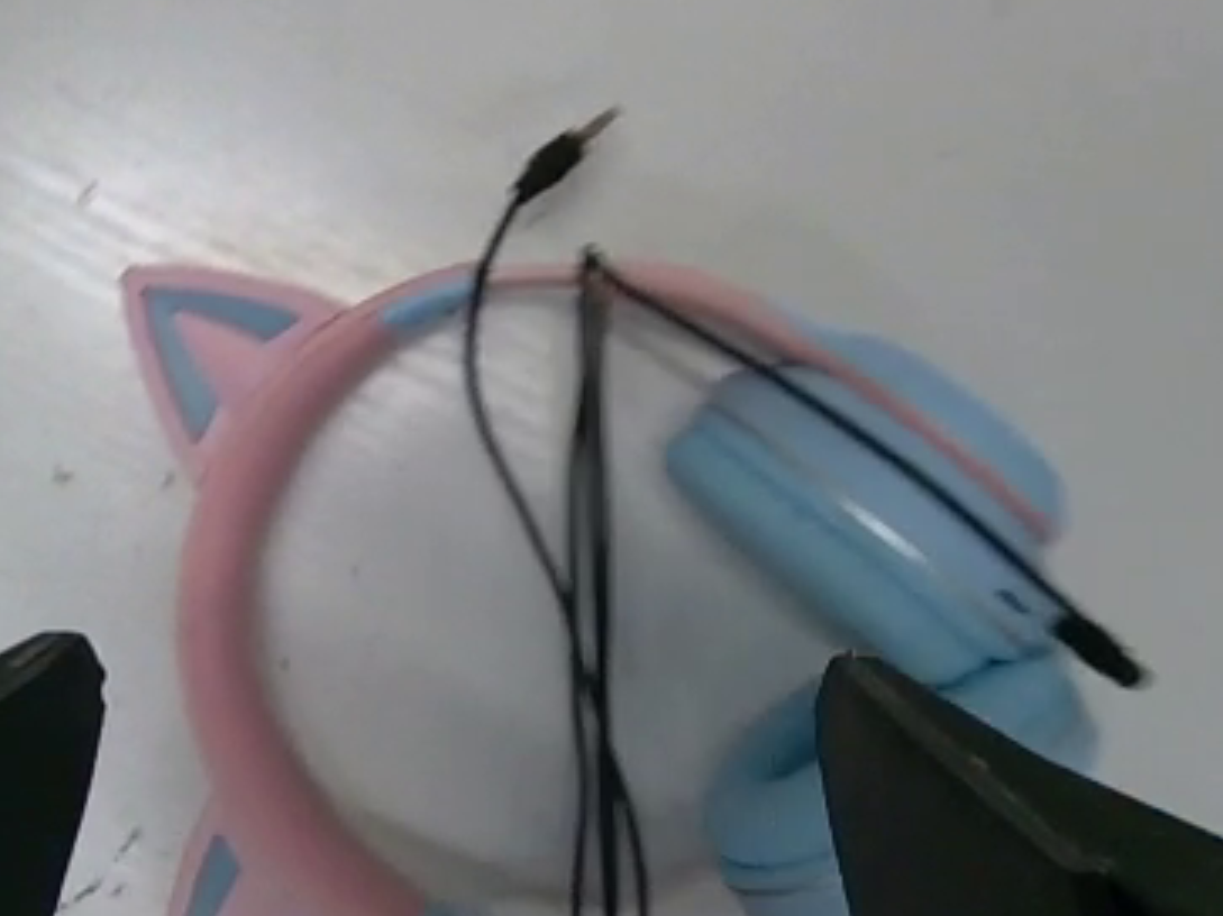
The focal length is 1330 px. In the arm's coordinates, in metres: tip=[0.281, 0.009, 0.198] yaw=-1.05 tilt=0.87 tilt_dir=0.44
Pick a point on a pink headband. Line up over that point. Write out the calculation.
Pink headband: at (284, 900)
Where the gripper would land: (416, 582)
Offset right in the image ≈ -0.033 m
Offset up in the image ≈ -0.079 m
Image right, in the arm's axes = (cos(yaw), sin(yaw)) = (cos(-1.05), sin(-1.05)) = (0.498, -0.867)
Image up, in the arm's axes = (-sin(yaw), cos(yaw)) = (0.867, 0.498)
Move = offset right × image right + offset up × image up = -0.033 × (0.498, -0.867) + (-0.079) × (0.867, 0.498) = (-0.085, -0.011) m
Goal = tip + move = (0.281, 0.009) + (-0.085, -0.011) = (0.196, -0.002) m
Distance to move = √((-0.085)² + (-0.011)²) = 0.086 m
Already lined up (within 0.02 m)? 0.086 ≥ 0.02, so no
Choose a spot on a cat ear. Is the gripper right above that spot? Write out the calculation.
Cat ear: at (210, 328)
Where the gripper would land: (416, 582)
Offset right in the image ≈ -0.051 m
Offset up in the image ≈ 0.062 m
Image right, in the arm's axes = (cos(yaw), sin(yaw)) = (cos(-1.05), sin(-1.05)) = (0.498, -0.867)
Image up, in the arm's axes = (-sin(yaw), cos(yaw)) = (0.867, 0.498)
Move = offset right × image right + offset up × image up = -0.051 × (0.498, -0.867) + 0.062 × (0.867, 0.498) = (0.028, 0.075) m
Goal = tip + move = (0.281, 0.009) + (0.028, 0.075) = (0.309, 0.084) m
Distance to move = √(0.028² + 0.075²) = 0.080 m
Lined up (within 0.02 m)? 0.080 ≥ 0.02, so no
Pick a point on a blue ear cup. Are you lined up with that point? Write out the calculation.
Blue ear cup: at (769, 840)
Where the gripper would land: (416, 582)
Offset right in the image ≈ 0.076 m
Offset up in the image ≈ -0.054 m
Image right, in the arm's axes = (cos(yaw), sin(yaw)) = (cos(-1.05), sin(-1.05)) = (0.498, -0.867)
Image up, in the arm's axes = (-sin(yaw), cos(yaw)) = (0.867, 0.498)
Move = offset right × image right + offset up × image up = 0.076 × (0.498, -0.867) + (-0.054) × (0.867, 0.498) = (-0.009, -0.093) m
Goal = tip + move = (0.281, 0.009) + (-0.009, -0.093) = (0.272, -0.084) m
Distance to move = √((-0.009)² + (-0.093)²) = 0.093 m
Lined up (within 0.02 m)? 0.093 ≥ 0.02, so no
